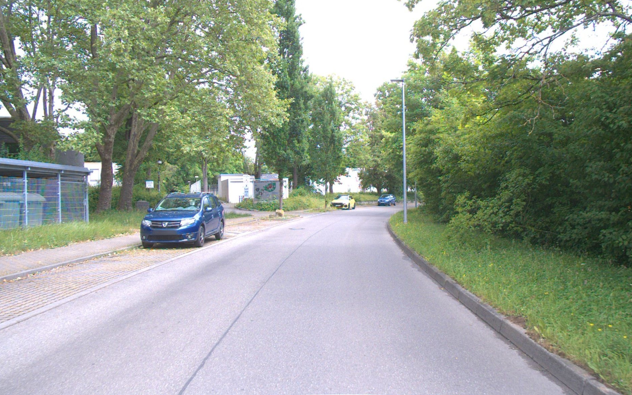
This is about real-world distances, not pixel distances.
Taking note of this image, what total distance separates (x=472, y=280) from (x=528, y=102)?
5327mm

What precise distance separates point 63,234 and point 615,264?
46.8 ft

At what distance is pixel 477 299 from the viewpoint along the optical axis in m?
7.60

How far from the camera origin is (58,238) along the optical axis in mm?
15730

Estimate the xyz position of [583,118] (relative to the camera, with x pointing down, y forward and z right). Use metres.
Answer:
(-1.34, 9.54, 4.74)

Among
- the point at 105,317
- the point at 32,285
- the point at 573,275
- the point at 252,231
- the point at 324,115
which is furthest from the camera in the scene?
the point at 324,115

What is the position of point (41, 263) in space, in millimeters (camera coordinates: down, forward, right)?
(1367, 11914, -5999)

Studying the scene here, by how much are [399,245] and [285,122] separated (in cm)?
1829

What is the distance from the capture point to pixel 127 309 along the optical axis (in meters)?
7.57

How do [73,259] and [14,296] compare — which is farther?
[73,259]

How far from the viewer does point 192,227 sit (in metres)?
15.3

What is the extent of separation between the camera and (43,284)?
9456 mm

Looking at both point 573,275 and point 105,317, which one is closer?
point 105,317

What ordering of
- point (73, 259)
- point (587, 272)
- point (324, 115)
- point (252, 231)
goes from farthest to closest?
1. point (324, 115)
2. point (252, 231)
3. point (73, 259)
4. point (587, 272)

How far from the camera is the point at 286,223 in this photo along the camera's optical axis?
29651 mm

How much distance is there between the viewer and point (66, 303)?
7775mm

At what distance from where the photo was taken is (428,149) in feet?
75.5

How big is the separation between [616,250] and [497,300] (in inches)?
164

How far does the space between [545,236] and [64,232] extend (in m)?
13.4

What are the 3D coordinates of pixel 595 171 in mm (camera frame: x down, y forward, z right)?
(-443, 9608, 4998)

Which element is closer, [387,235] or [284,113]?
[387,235]

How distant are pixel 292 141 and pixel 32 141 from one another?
52.5 ft

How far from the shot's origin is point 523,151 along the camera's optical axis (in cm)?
1215
